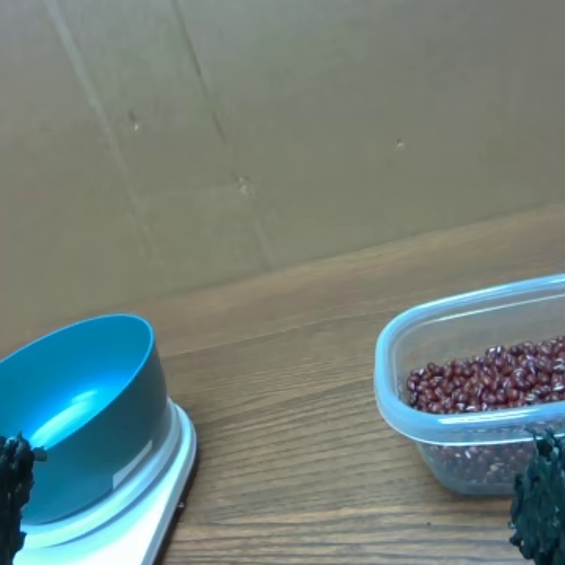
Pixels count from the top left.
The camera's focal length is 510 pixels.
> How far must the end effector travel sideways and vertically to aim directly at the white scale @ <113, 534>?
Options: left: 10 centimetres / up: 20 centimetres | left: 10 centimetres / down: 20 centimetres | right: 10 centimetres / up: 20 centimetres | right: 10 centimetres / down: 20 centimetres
left: 10 centimetres / down: 20 centimetres
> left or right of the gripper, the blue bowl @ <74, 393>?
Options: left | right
left
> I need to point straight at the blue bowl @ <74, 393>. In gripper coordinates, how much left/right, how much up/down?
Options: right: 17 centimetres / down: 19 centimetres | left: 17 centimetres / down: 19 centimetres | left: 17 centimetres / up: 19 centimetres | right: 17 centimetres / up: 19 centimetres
left: 17 centimetres / down: 19 centimetres
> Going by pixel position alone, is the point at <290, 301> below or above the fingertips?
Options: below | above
above
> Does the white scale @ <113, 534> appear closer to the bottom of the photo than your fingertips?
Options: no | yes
yes
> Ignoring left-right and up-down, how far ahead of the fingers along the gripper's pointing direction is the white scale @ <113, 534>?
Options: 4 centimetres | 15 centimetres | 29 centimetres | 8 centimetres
15 centimetres
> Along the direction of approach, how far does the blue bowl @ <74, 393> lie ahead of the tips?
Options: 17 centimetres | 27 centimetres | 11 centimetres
27 centimetres
